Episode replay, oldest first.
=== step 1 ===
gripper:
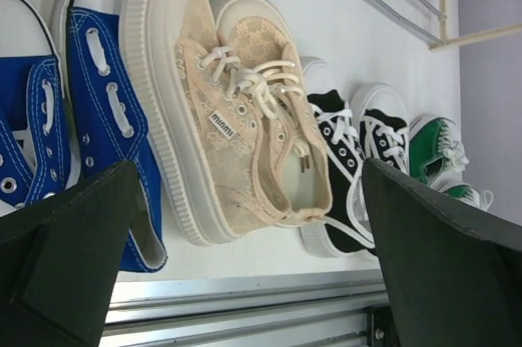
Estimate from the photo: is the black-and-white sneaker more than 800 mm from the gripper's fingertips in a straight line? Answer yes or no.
no
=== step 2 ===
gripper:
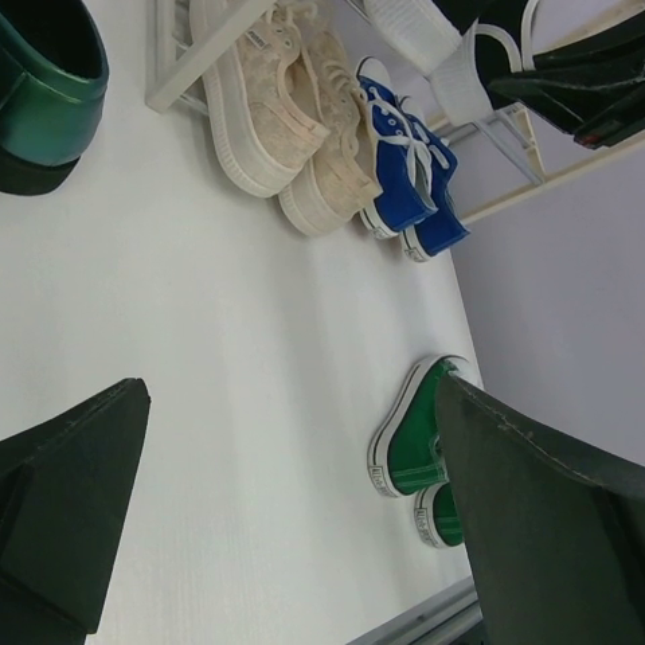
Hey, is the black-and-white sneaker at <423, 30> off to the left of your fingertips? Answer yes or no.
no
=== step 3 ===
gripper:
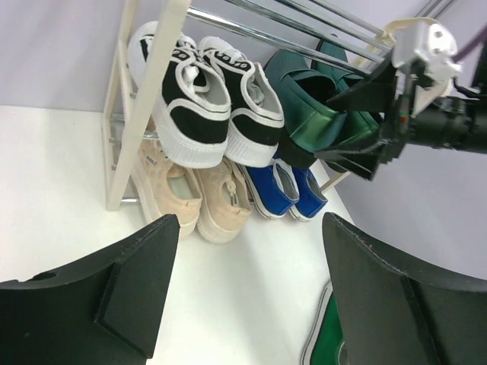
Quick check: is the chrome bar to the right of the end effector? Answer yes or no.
no
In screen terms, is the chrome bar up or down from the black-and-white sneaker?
up
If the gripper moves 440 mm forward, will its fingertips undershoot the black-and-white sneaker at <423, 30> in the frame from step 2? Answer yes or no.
no
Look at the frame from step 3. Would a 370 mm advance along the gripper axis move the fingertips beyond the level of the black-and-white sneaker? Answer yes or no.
yes
